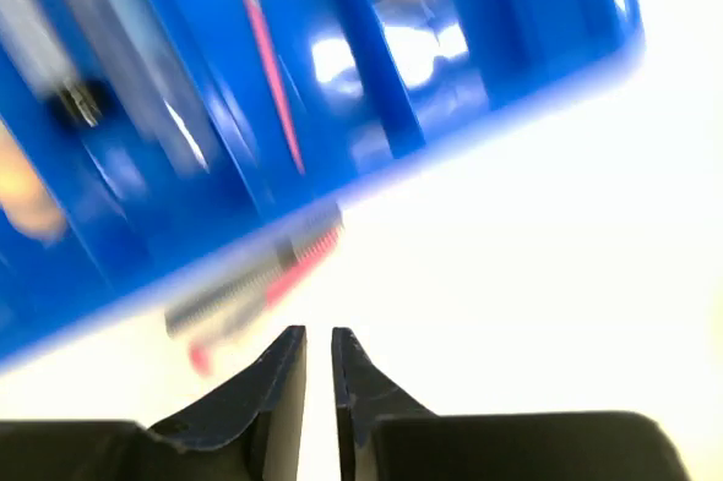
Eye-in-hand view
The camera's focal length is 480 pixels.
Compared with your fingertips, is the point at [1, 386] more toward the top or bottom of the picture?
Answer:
bottom
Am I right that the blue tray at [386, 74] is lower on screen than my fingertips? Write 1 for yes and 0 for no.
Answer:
0
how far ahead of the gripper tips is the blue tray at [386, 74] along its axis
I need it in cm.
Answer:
roughly 14.3 centimeters
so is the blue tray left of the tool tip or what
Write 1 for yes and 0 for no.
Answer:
0
